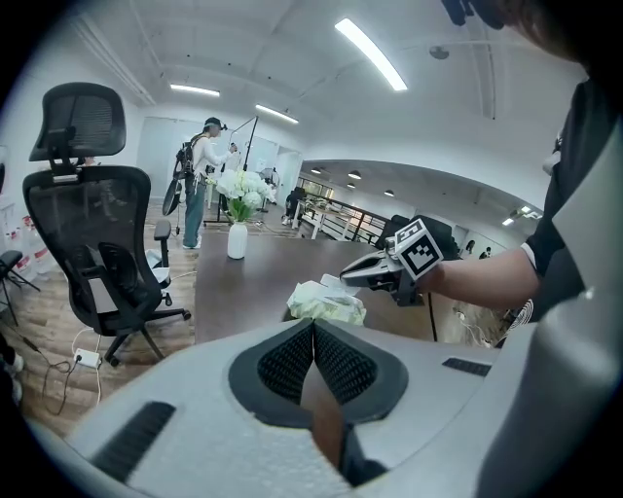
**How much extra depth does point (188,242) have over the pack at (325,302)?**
Looks like 1.39m.

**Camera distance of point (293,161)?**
The camera is 4.82m from point (293,161).

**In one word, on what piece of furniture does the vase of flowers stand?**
Table

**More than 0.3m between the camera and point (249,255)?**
yes

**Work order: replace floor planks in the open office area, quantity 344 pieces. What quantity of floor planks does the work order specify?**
344 pieces

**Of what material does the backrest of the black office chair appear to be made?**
Black mesh fabric

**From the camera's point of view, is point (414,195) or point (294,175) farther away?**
Point (294,175), by depth.

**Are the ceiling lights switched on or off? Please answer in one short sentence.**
The ceiling lights are switched on.

